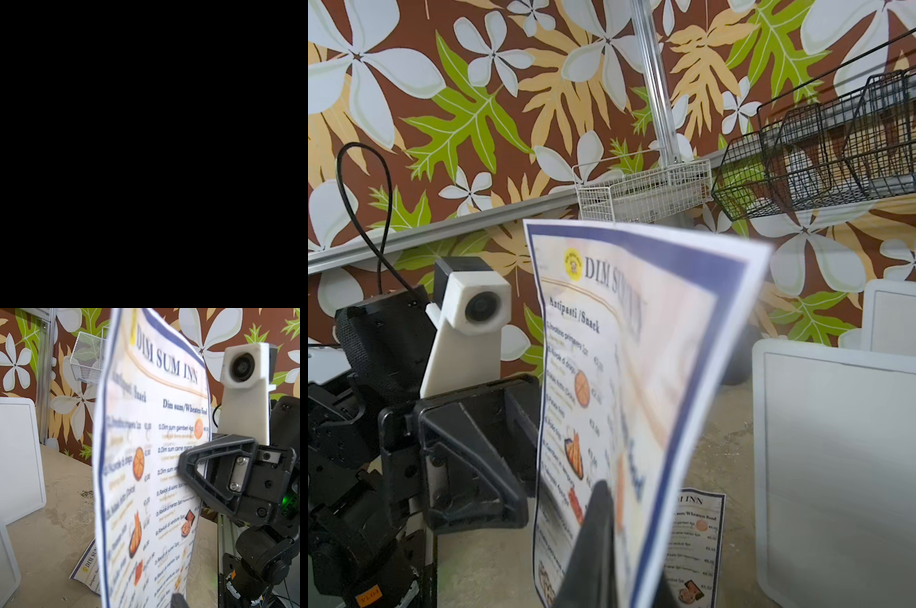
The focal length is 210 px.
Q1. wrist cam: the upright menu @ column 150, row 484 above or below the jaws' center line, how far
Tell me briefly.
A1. 4.3 centimetres up in the tool frame.

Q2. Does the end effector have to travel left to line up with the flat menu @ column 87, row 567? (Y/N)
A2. Y

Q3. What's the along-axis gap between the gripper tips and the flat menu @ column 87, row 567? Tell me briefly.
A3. Around 21.6 centimetres forward.

